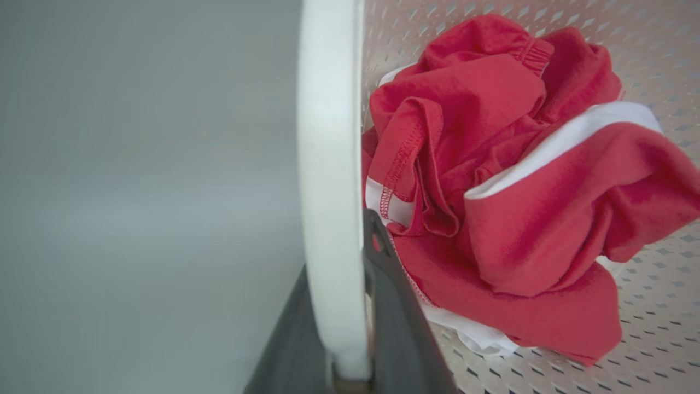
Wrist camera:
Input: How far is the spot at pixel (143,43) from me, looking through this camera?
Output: 0.330 meters
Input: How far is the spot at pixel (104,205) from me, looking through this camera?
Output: 0.306 meters
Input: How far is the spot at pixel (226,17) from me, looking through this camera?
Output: 0.350 meters
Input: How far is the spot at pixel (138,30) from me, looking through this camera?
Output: 0.329 meters
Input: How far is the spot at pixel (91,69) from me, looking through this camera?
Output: 0.317 meters
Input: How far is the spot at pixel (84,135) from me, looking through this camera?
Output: 0.314 meters
